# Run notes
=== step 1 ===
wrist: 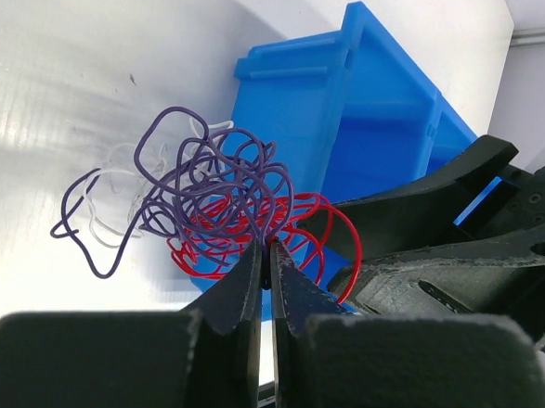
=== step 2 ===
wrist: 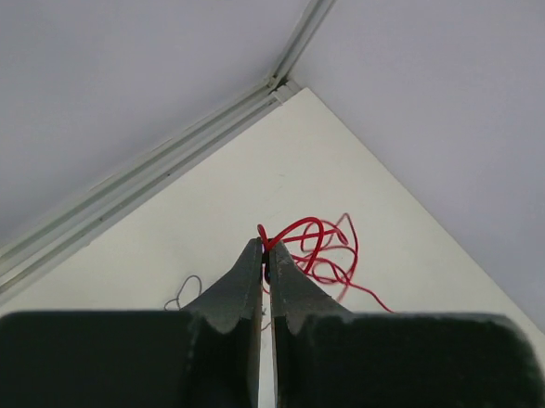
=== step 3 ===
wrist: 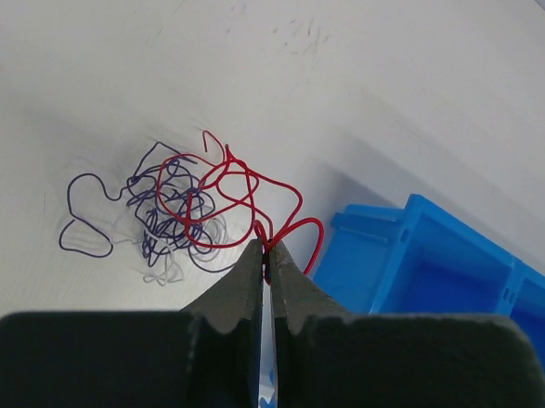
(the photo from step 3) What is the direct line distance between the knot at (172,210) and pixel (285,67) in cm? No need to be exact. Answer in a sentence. I get 18 centimetres.
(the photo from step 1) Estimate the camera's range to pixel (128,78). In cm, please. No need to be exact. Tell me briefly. Depth: 24 centimetres.
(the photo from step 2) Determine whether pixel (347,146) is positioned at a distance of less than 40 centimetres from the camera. no
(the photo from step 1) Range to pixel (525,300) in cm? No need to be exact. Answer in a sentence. It's about 15 centimetres away.
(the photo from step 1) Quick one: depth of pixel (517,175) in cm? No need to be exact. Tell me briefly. Roughly 19 centimetres.
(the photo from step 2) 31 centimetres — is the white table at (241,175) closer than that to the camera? no
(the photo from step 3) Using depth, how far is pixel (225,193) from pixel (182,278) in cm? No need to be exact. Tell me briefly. 9 centimetres
